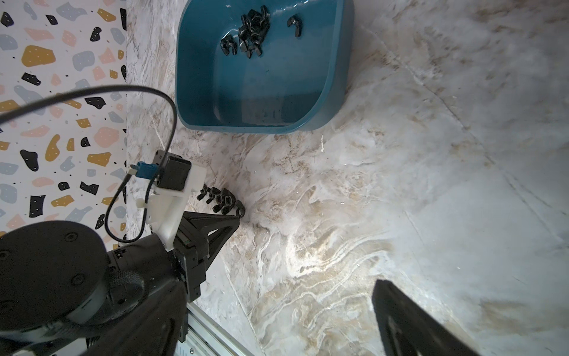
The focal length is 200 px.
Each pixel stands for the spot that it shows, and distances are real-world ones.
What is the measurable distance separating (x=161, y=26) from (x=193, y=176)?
0.423m

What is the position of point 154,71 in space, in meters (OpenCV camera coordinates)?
(-0.293, -0.229, 0.464)

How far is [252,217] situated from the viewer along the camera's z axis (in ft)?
0.978

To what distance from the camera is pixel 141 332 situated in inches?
2.65

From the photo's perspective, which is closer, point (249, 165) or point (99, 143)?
point (249, 165)

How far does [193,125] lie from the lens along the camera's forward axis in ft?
0.905

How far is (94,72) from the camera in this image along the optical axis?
1.828 feet

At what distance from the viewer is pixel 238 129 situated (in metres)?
0.215

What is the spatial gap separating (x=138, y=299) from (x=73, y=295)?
2.72 inches

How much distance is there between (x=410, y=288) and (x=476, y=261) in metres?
0.055

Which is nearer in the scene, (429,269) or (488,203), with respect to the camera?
(488,203)

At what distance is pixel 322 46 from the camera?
0.729 ft

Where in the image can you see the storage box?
(335, 92)

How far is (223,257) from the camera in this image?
1.114ft

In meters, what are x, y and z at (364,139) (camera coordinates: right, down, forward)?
(0.086, -0.035, 0.203)

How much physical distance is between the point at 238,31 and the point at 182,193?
21.7cm

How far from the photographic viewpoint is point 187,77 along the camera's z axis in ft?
0.958

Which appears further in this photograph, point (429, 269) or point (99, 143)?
point (99, 143)
